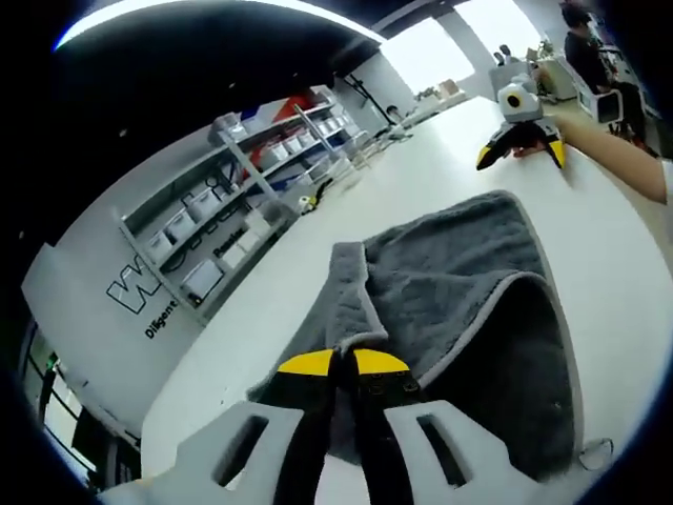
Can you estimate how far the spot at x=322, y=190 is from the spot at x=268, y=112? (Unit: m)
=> around 3.471 m
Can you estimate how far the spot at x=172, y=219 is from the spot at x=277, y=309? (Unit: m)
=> around 1.979 m
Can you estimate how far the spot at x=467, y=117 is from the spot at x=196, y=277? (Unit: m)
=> around 2.429 m
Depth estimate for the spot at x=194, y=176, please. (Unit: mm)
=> around 2068 mm
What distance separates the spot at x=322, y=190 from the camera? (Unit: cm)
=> around 119.3 cm
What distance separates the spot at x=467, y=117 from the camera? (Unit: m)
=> around 0.760 m
